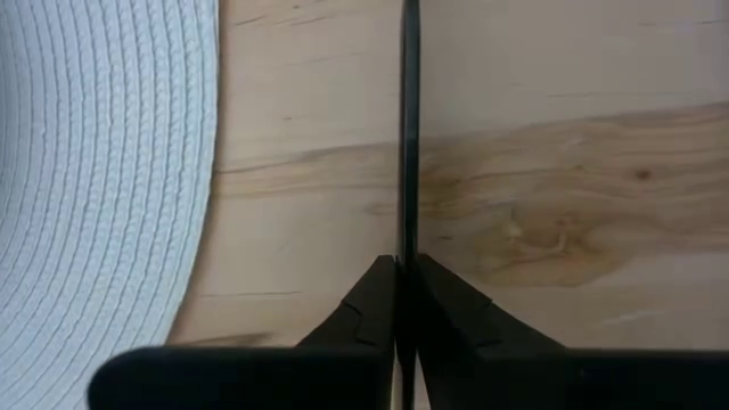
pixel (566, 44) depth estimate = 93 mm
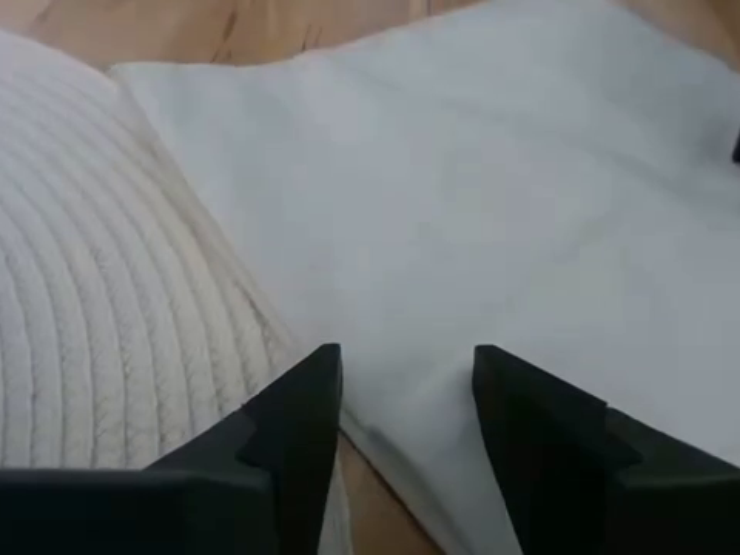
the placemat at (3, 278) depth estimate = 110 mm
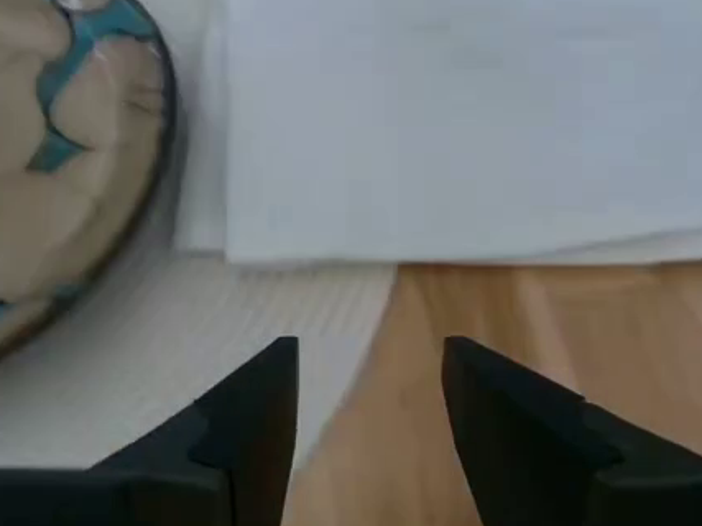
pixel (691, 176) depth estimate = 223 mm
